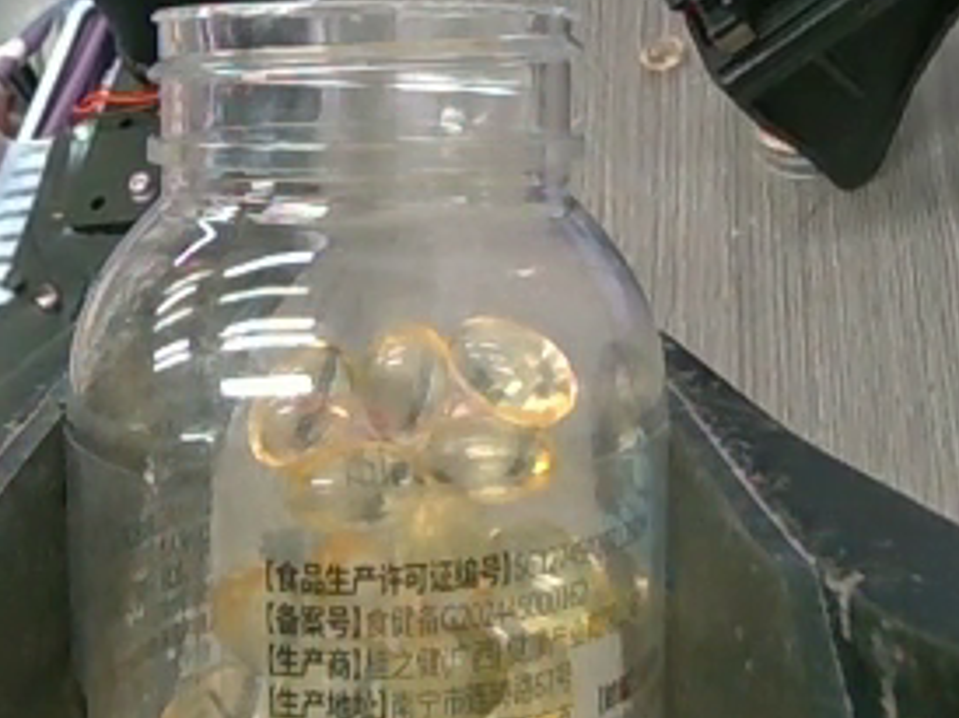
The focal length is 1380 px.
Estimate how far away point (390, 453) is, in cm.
9.5
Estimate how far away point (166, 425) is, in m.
0.10
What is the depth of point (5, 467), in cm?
10.1
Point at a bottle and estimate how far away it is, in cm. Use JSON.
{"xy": [365, 415], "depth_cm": 9.6}
